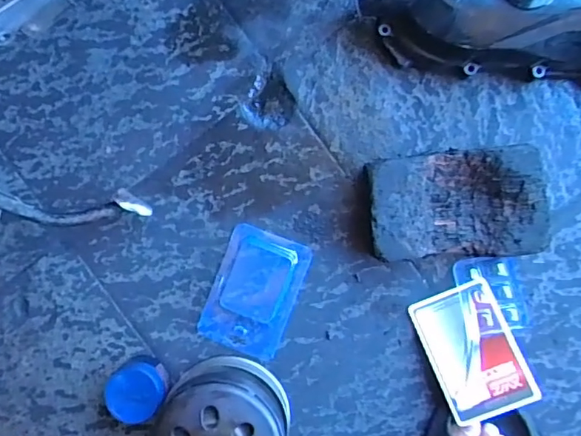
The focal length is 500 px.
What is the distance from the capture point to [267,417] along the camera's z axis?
495mm

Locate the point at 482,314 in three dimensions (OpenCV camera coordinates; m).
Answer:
(0.206, 0.103, 0.535)

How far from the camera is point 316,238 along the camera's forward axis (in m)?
0.56

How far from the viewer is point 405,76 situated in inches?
21.15

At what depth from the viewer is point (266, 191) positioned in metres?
0.56

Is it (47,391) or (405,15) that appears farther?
(47,391)

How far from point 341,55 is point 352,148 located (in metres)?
0.10

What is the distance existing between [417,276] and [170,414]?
0.29 metres

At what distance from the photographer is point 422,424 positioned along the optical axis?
55.7 centimetres

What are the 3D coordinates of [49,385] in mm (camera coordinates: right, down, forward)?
(-278, 193, 583)

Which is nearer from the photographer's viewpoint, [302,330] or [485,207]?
[485,207]

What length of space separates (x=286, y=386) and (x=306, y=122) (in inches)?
11.65

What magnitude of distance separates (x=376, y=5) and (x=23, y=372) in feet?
1.82

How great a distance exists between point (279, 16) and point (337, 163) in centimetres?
17.0

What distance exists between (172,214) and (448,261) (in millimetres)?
307

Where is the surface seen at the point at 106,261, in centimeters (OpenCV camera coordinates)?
(-20.7, 4.9, 57.0)

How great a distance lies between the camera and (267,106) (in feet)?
1.81

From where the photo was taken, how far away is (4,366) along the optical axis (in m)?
0.58

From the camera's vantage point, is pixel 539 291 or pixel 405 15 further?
pixel 539 291

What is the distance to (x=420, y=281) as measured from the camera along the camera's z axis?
550mm

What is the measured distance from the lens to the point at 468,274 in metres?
0.54
